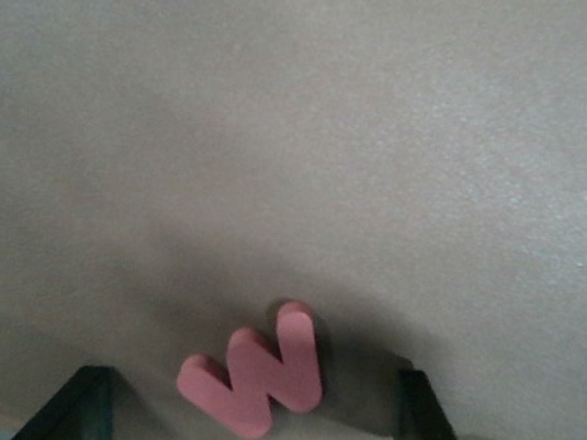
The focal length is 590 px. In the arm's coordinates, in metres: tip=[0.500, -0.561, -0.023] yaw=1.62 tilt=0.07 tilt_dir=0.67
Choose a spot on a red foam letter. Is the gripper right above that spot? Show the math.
Red foam letter: at (256, 377)
Where the gripper would land: (252, 406)
Gap right in the picture ≈ 0.002 m
Gap up in the picture ≈ 0.018 m
Picture right, in the arm's axes = (cos(yaw), sin(yaw)) = (cos(1.62), sin(1.62)) = (-0.049, 0.999)
Picture up, in the arm's axes = (-sin(yaw), cos(yaw)) = (-0.999, -0.049)
Move = gap right × picture right + gap up × picture up = 0.002 × (-0.049, 0.999) + 0.018 × (-0.999, -0.049) = (-0.018, 0.001) m
Target = tip + move = (0.500, -0.561) + (-0.018, 0.001) = (0.482, -0.560) m
Length of the move = √((-0.018)² + 0.001²) = 0.018 m
Lined up (within 0.02 m)? 0.018 < 0.02, so yes
